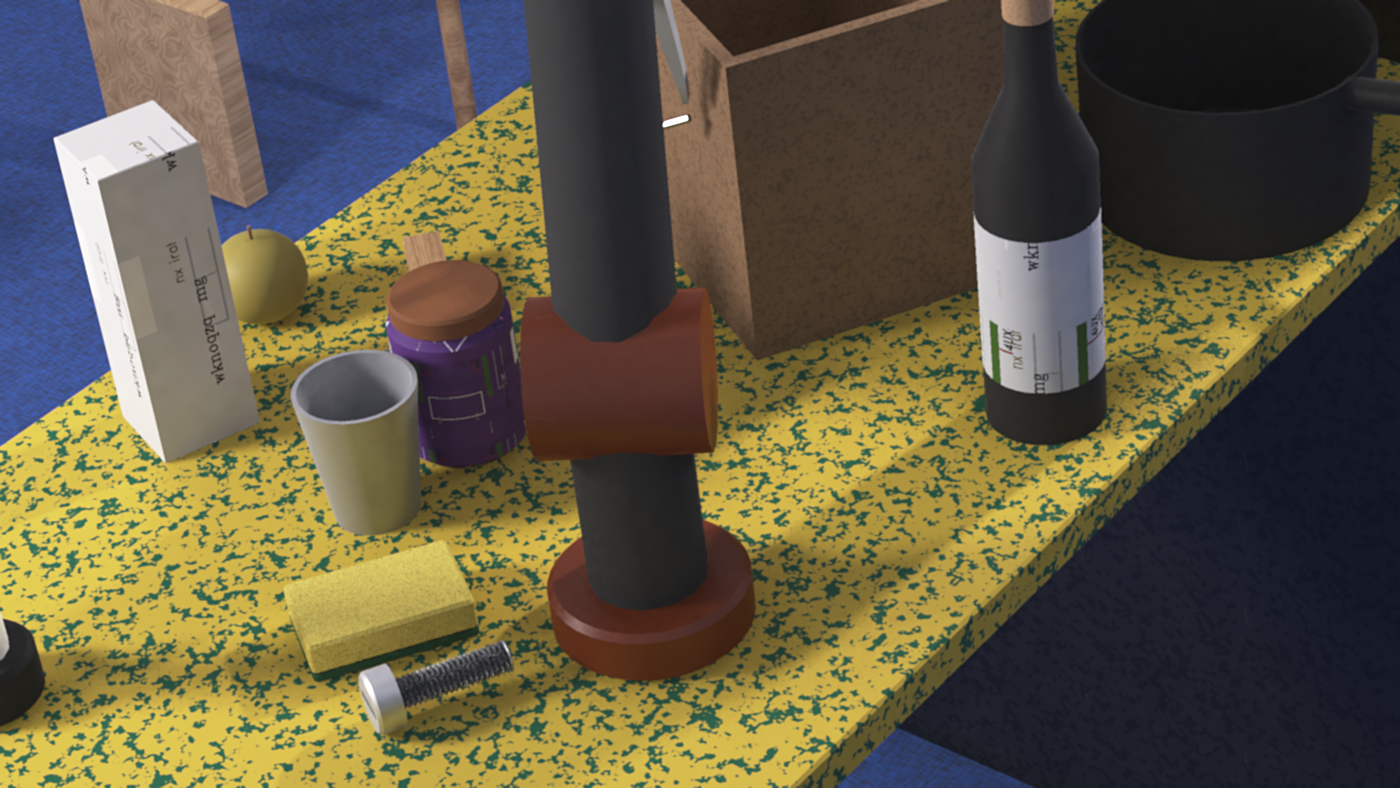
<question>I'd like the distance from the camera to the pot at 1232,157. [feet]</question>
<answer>6.9</answer>
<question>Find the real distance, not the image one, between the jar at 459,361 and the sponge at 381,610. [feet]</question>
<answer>0.6</answer>
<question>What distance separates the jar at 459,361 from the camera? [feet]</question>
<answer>6.6</answer>
